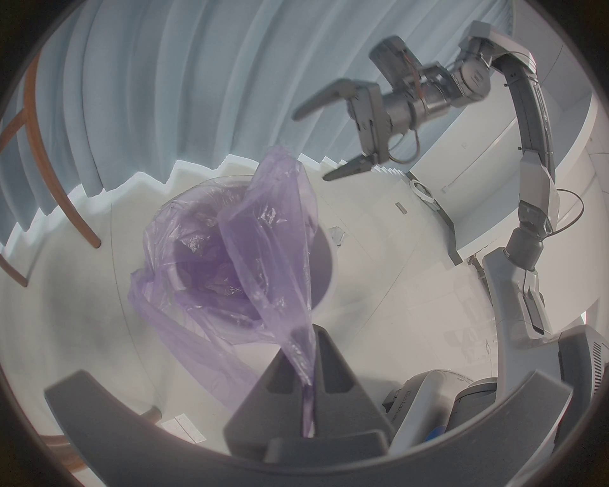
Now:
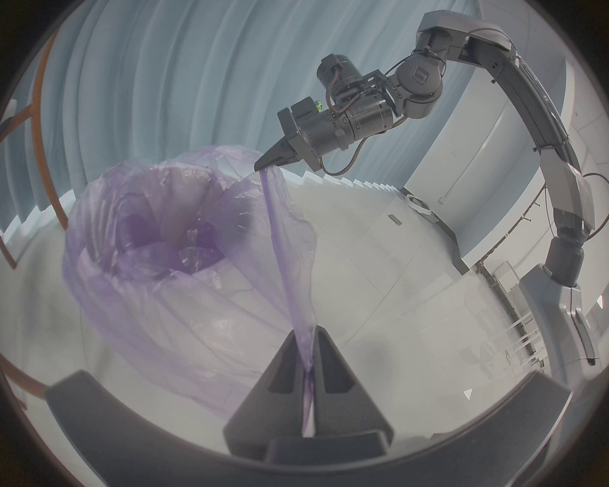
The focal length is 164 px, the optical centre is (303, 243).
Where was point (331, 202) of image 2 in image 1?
[346, 189]
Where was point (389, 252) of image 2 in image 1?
[395, 242]
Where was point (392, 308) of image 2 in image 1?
[396, 294]
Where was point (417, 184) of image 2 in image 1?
[423, 170]
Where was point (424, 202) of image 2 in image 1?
[428, 189]
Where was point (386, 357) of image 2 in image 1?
[390, 335]
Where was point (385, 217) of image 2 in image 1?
[392, 203]
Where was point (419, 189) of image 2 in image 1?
[424, 175]
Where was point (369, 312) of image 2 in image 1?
[379, 298]
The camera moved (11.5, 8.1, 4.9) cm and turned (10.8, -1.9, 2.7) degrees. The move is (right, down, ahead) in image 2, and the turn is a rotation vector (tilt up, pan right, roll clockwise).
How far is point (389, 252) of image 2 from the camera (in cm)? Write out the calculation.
Same point in image 1: (395, 242)
Lens distortion: too large to triangulate
Estimated depth ≈ 77.8 cm
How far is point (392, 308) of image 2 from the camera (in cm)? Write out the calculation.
Same point in image 1: (396, 294)
Lens distortion: too large to triangulate
Estimated depth ≈ 51.9 cm
